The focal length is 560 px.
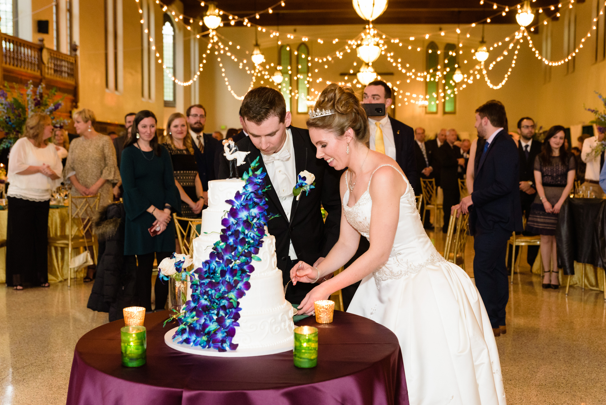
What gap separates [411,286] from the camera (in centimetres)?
222

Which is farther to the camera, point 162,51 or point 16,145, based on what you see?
point 162,51

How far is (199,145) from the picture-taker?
5.66 metres

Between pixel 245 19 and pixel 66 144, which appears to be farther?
pixel 245 19

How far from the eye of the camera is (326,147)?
85.9 inches

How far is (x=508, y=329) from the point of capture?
4432 millimetres

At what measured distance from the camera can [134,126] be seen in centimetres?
427

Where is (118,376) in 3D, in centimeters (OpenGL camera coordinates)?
(-47, -44, -144)

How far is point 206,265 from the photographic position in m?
1.52

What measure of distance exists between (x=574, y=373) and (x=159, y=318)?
8.94ft

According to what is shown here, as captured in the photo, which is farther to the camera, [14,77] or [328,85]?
[14,77]

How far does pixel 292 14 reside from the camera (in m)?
19.8

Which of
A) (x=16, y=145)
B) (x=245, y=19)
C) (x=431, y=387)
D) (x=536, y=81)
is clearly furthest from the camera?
(x=536, y=81)

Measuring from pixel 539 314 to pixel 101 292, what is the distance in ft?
12.0

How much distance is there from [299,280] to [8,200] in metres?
4.61

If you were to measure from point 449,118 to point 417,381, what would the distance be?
19.9 meters

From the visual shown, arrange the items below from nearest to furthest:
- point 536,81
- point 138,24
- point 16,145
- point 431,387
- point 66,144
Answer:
point 431,387
point 16,145
point 66,144
point 138,24
point 536,81

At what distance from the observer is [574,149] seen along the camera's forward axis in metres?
10.8

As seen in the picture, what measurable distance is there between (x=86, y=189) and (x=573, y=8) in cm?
1523

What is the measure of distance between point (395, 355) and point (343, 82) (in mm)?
19396

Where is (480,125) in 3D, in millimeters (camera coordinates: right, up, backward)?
(1346, 580, -4262)

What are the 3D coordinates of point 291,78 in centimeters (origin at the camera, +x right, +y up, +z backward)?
(-44, 470, -2135)

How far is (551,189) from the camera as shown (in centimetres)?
582
